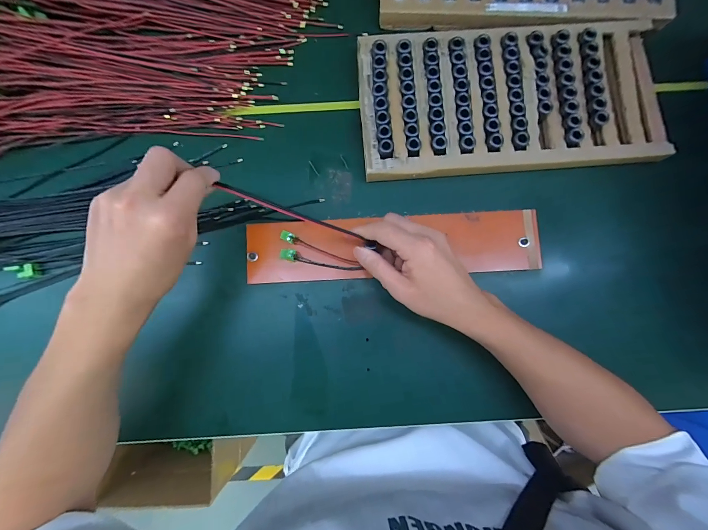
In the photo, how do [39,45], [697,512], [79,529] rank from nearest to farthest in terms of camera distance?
[697,512] → [79,529] → [39,45]

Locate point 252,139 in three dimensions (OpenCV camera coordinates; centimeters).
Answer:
(-12.9, -16.1, 38.3)

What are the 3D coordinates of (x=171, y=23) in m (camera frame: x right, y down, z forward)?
(-0.237, -0.314, 0.391)

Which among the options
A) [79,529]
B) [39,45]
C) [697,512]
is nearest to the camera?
[697,512]

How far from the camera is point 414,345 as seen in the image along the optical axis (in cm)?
35.2

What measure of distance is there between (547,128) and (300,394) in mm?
430

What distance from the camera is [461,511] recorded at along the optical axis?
24.5 cm

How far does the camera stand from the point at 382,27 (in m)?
0.395

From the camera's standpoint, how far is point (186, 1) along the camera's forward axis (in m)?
0.386

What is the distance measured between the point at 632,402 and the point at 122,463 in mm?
1128

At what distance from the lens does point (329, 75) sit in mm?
395

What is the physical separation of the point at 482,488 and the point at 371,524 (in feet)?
0.430

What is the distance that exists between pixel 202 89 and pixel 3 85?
24.8 centimetres

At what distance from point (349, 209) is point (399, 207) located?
0.062m

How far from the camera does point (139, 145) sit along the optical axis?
38.0cm

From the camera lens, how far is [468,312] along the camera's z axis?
28.7cm

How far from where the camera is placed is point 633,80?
1.208 ft

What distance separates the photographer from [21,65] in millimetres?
359

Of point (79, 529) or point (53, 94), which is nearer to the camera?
point (79, 529)

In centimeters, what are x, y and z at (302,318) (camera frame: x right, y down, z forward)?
(-6.1, 6.3, 35.9)

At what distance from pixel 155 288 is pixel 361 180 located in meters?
0.248

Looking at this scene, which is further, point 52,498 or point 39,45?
point 39,45

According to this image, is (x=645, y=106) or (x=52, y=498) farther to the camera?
(x=645, y=106)
